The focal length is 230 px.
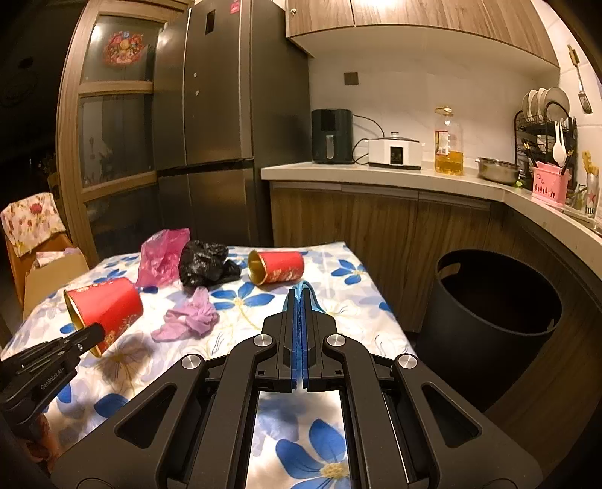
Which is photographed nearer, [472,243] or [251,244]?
[472,243]

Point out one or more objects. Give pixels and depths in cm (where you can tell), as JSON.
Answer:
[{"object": "black bag", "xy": [205, 263], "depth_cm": 35.5}, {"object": "purple glove", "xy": [188, 320], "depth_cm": 25.2}, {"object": "pink bag", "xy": [161, 256], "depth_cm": 37.0}, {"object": "black bin", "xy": [496, 301]}]

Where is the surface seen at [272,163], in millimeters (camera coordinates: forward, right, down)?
(1021, -118, -352)

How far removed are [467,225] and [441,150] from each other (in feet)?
1.433

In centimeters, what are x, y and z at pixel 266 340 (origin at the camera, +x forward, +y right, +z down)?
(8.0, -1.2, 3.8)

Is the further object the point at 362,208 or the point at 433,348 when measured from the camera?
the point at 362,208

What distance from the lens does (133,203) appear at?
3.605ft

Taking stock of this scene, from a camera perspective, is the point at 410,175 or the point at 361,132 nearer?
the point at 410,175

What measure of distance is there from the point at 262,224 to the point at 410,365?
97.3cm

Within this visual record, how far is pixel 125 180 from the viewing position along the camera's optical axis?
0.998 meters

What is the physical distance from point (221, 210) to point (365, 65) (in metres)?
1.187

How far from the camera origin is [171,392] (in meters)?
0.055

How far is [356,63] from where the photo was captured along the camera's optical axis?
106.0cm

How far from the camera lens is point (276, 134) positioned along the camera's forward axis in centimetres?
101.4

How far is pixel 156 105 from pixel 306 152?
3.155 feet

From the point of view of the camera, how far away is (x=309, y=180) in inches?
35.00

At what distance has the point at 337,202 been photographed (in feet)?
2.858

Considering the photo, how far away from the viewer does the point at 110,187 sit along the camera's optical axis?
36.15 inches
